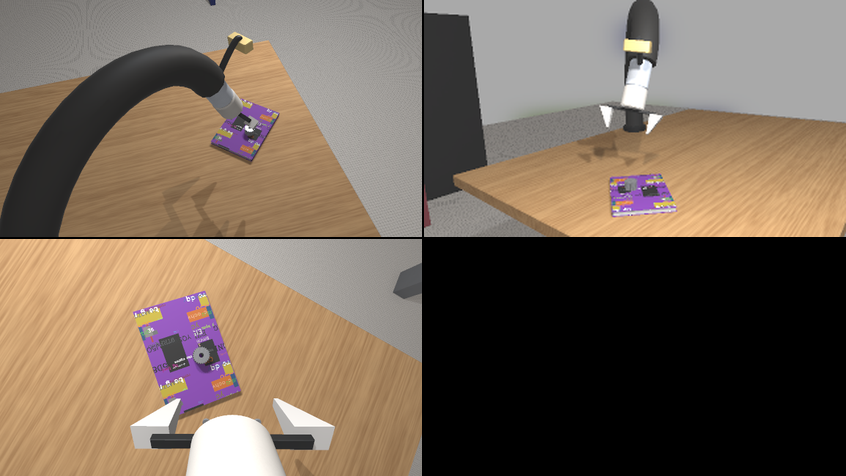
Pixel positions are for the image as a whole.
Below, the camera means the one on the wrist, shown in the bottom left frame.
which nearer pixel x=124, y=392 or pixel x=394, y=396 - pixel x=124, y=392
which nearer the book located at x=176, y=345 or pixel x=366, y=445 - the book located at x=176, y=345
which nearer the gear located at x=203, y=352 or pixel x=346, y=262 - the gear located at x=203, y=352
pixel x=214, y=412 z distance from camera - 293 mm
camera range to pixel x=271, y=415 - 305 mm
the gear located at x=203, y=352 to the book located at x=176, y=345 dist - 48 mm
